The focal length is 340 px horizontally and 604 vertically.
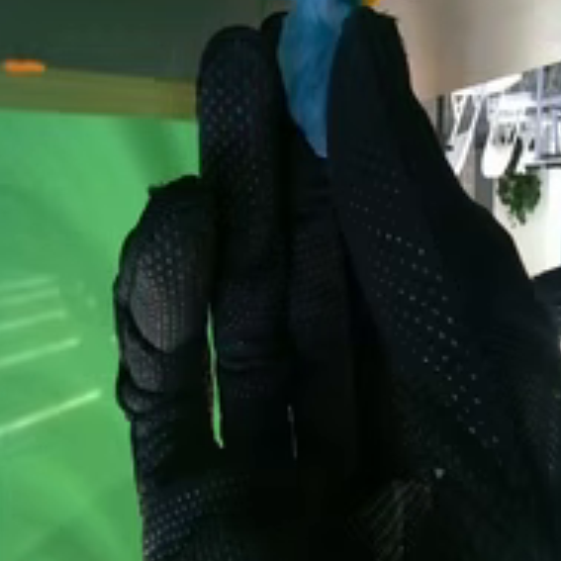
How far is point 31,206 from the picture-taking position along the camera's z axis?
0.982 meters

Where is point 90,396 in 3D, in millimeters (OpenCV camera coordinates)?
(-605, 208, 1104)

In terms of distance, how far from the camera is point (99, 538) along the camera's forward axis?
45.70 inches

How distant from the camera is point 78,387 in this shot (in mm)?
1085

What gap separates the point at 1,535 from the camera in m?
1.016

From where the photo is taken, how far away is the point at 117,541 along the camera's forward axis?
1.198 m

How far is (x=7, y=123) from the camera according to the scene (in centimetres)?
94.3

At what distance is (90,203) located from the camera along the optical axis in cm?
105.2

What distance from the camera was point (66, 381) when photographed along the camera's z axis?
1.066 m

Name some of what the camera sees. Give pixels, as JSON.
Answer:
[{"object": "flower", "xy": [316, 57]}]

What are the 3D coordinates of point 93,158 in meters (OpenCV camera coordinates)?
(-0.566, -0.208, 1.046)

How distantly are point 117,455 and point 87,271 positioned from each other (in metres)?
0.367

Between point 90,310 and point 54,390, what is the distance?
0.542 feet

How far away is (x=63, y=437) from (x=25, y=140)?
507 millimetres

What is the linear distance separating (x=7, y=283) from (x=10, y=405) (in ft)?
0.653
